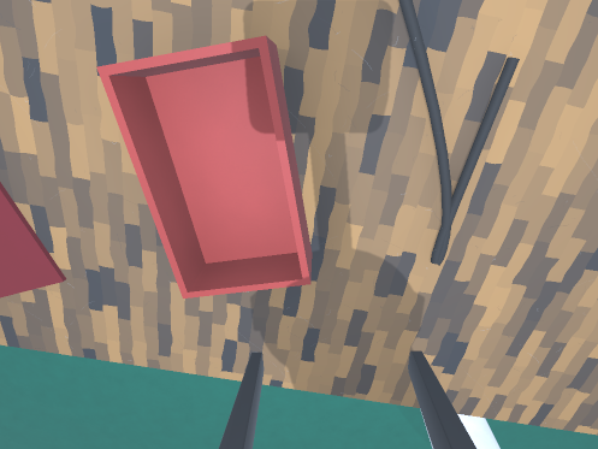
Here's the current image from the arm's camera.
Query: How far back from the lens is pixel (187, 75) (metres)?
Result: 0.158 metres.
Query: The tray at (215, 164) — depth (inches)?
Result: The tray at (215, 164) sits about 6.9 inches away.
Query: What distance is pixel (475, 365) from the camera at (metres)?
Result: About 0.225 metres from the camera.
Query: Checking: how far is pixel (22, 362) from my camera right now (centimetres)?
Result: I'd estimate 139.4 centimetres.
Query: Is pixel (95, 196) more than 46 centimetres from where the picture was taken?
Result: no
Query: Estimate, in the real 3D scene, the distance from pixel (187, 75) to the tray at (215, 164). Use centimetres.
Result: About 4.5 centimetres apart.
